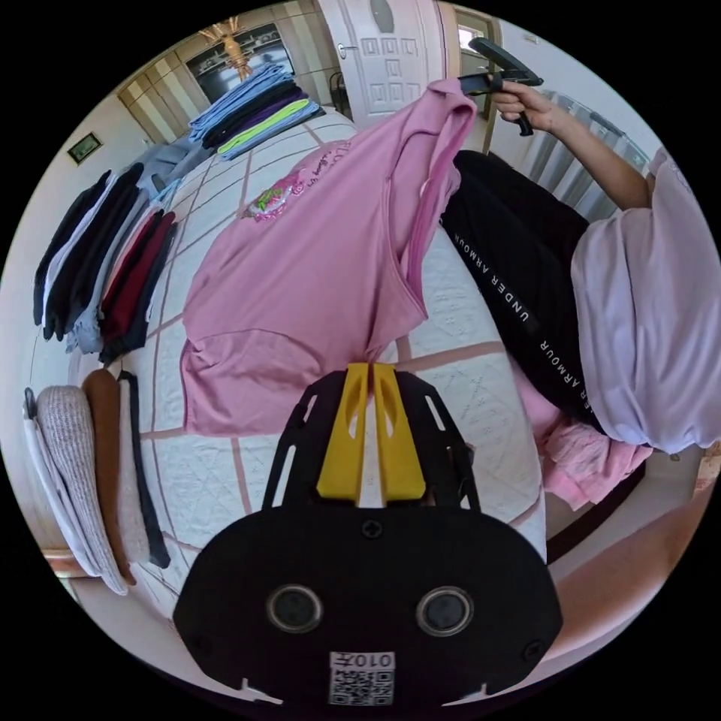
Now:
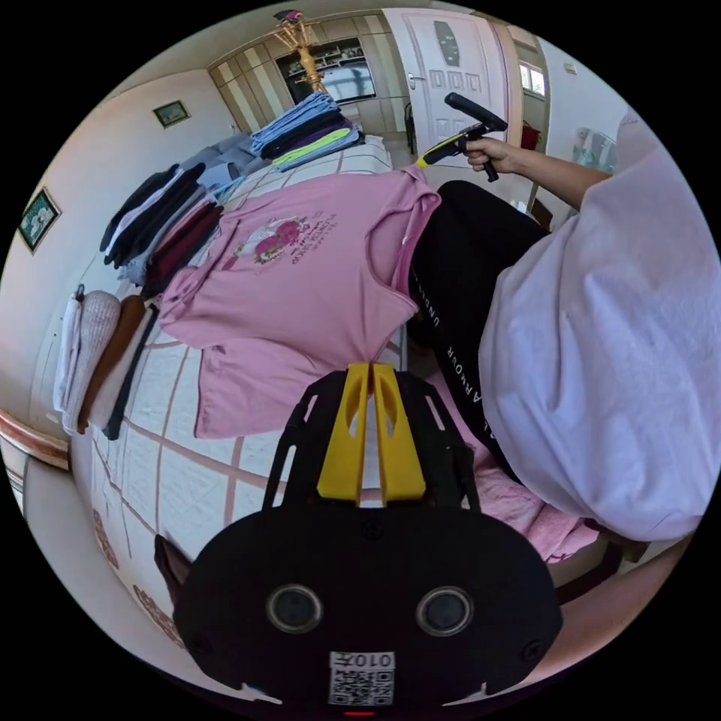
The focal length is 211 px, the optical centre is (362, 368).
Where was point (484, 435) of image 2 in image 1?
[573, 406]
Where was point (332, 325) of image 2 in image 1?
[482, 353]
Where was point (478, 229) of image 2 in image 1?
[519, 209]
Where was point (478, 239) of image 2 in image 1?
[526, 222]
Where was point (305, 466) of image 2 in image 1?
on the gripper
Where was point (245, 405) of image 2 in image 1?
hidden
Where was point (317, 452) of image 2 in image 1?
on the gripper
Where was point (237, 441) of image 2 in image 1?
hidden
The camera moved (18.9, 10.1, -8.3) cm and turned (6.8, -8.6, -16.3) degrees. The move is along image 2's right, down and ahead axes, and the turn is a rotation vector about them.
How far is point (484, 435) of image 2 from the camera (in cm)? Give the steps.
Match in image 1: (573, 406)
Lens distortion: too large to triangulate
Depth by eye ≈ 26.2 cm
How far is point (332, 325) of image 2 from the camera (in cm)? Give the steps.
Match in image 1: (482, 353)
Lens distortion: too large to triangulate
Depth by eye ≈ 26.2 cm
